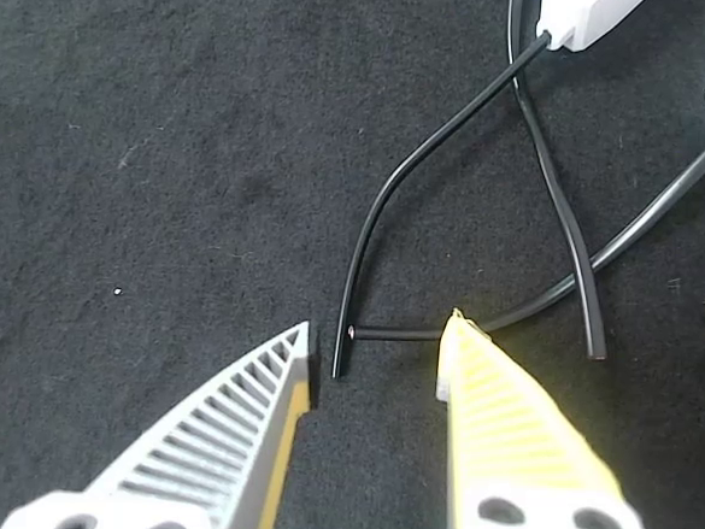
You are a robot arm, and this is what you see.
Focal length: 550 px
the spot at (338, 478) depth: 0.17 meters
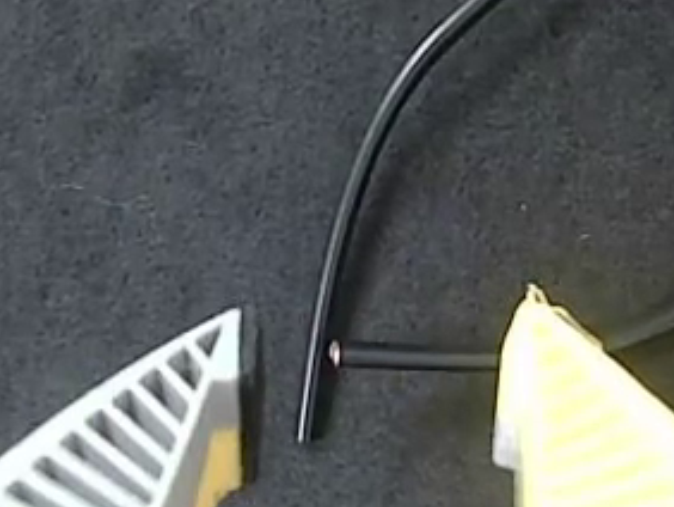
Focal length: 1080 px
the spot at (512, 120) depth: 0.18 meters
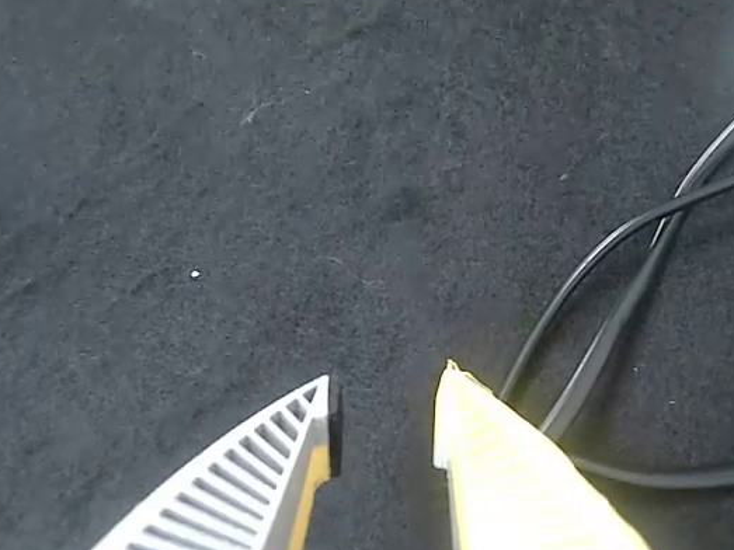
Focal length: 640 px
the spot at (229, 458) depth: 0.10 meters
